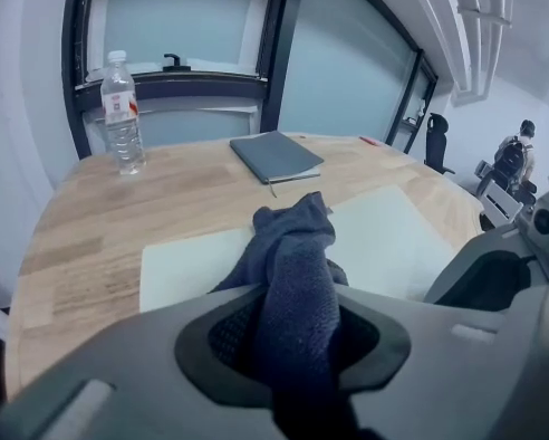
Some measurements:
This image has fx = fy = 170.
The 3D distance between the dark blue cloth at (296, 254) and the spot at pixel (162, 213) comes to 0.23 m.
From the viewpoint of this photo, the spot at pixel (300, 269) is 0.07 m away.
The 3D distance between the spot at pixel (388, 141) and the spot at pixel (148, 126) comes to 2.30 m.
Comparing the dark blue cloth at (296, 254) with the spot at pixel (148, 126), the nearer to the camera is the dark blue cloth at (296, 254).
